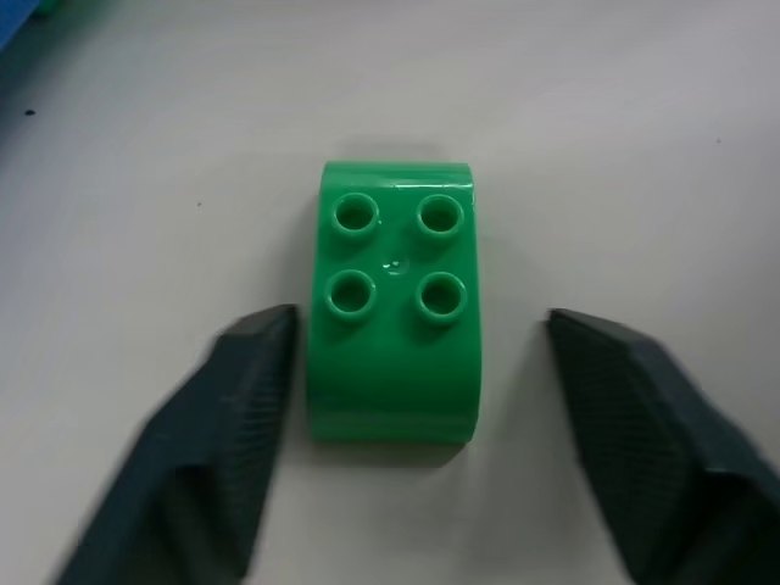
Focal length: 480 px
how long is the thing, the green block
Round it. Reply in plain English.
The real-world length of the green block comes to approximately 5 cm.
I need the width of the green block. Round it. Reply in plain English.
A grasp on the green block requires a jaw opening of about 3 cm.
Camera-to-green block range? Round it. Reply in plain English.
Seen from the camera, the green block lies at a depth of 8 cm.
